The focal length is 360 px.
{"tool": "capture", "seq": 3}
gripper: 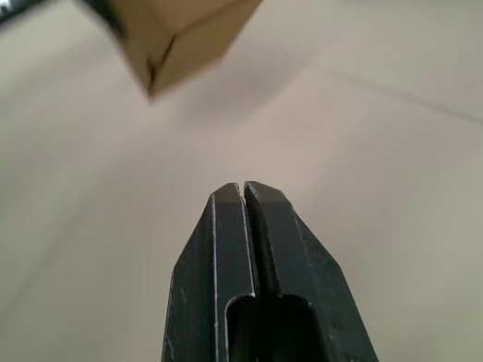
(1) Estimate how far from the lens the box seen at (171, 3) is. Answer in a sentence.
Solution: That's 174mm.
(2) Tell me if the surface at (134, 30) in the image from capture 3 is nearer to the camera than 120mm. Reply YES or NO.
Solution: NO
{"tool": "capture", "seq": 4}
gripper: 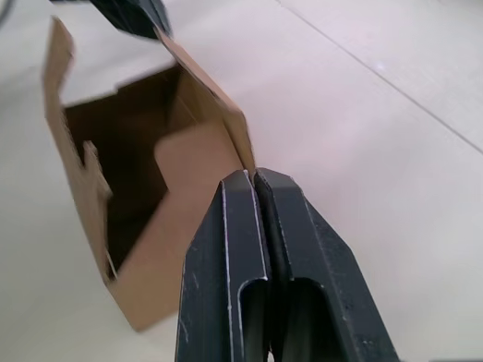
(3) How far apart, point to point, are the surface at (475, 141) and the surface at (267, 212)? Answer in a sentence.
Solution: The distance is about 227mm.
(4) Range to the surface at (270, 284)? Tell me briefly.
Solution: Roughly 61mm.
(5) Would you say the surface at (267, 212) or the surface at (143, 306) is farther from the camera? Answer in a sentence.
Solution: The surface at (143, 306) is deeper.
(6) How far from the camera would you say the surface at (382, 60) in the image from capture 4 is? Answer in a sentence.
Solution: I'd estimate 298mm.
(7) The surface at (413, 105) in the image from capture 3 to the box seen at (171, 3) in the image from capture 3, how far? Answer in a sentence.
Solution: It comes to 192mm.
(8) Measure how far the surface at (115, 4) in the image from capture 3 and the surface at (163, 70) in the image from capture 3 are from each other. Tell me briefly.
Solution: About 46mm apart.
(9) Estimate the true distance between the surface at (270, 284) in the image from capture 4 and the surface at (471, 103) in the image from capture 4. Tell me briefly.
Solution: Roughly 268mm.
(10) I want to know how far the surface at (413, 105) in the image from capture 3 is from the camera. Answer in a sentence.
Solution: Its depth is about 272mm.
